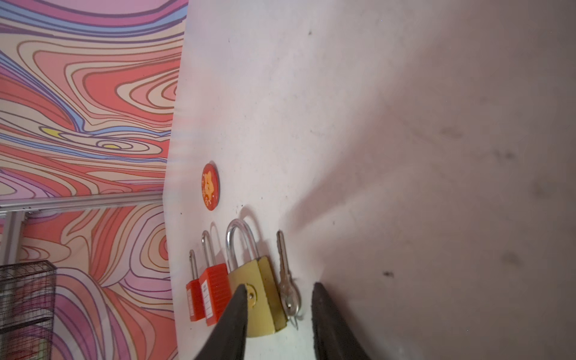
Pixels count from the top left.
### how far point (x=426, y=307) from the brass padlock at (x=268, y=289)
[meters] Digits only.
0.084

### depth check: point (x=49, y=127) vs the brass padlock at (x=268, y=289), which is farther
point (x=49, y=127)

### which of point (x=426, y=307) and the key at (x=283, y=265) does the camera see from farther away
key at (x=283, y=265)

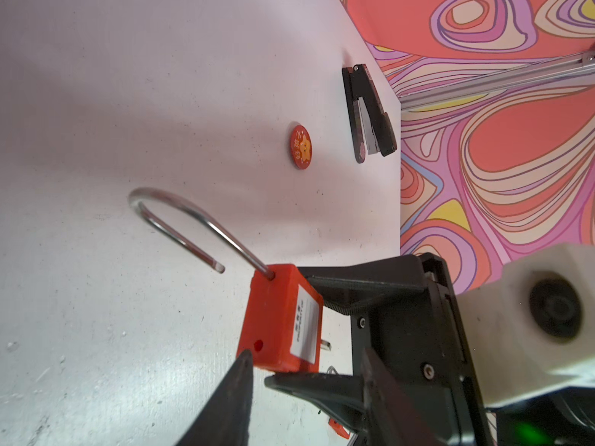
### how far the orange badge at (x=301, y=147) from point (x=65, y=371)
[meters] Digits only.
0.268

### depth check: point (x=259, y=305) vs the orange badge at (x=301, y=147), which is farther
orange badge at (x=301, y=147)

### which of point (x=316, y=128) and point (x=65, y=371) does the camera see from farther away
point (x=316, y=128)

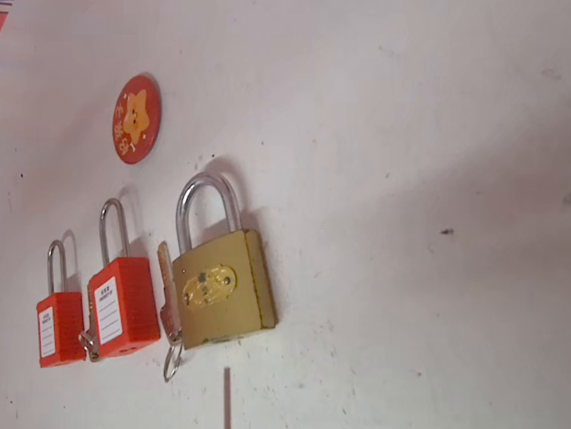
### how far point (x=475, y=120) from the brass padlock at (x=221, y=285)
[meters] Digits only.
0.109

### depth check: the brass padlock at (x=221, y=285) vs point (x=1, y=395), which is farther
point (x=1, y=395)

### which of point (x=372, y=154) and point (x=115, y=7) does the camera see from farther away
point (x=115, y=7)

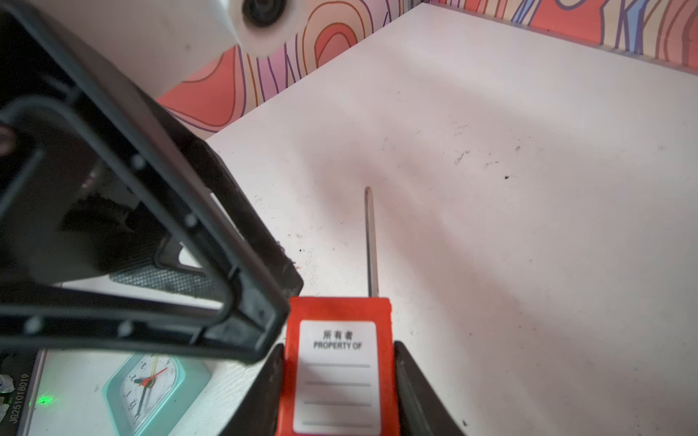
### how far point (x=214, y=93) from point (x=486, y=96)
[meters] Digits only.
0.435

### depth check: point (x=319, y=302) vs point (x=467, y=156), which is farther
point (x=467, y=156)

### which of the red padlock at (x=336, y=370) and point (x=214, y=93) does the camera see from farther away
point (x=214, y=93)

